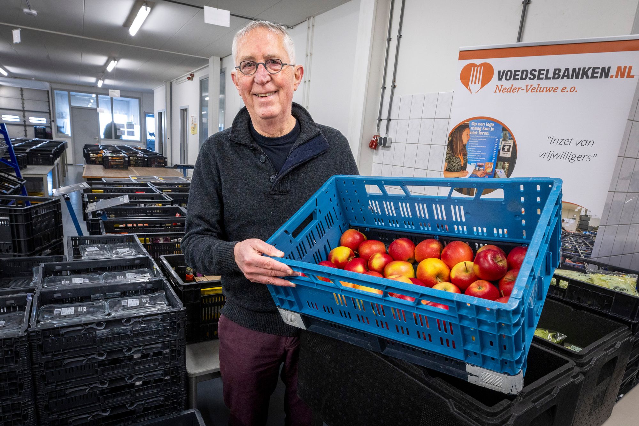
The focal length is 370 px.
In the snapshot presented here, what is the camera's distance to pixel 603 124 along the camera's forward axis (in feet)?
6.17

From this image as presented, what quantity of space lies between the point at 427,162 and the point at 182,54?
706cm

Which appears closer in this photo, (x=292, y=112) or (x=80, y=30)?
(x=292, y=112)

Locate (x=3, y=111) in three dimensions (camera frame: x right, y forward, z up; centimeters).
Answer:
(-1337, 1580, 430)

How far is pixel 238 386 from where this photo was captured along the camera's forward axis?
1.35m

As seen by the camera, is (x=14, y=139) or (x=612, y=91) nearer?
(x=612, y=91)

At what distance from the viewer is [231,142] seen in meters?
1.30

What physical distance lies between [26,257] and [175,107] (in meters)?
11.9

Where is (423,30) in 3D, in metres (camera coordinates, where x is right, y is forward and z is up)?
(0.96, 3.44, 1.68)

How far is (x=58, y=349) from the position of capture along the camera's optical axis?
1.32 m

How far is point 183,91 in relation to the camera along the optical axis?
11930 mm

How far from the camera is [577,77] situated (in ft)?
6.45

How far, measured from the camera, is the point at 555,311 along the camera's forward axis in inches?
49.4

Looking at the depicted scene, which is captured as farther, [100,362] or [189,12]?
[189,12]

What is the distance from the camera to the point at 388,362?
75 cm

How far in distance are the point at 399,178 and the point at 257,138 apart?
0.57m

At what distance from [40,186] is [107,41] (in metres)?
3.28

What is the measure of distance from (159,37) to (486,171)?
22.0ft

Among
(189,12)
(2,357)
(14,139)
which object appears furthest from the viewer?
(14,139)

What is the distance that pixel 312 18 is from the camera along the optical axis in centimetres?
518

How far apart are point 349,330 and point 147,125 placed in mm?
19318

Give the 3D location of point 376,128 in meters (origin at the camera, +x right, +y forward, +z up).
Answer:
(0.62, 4.04, 0.91)

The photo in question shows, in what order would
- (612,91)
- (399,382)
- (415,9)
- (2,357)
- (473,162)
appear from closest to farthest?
(399,382) < (2,357) < (612,91) < (473,162) < (415,9)
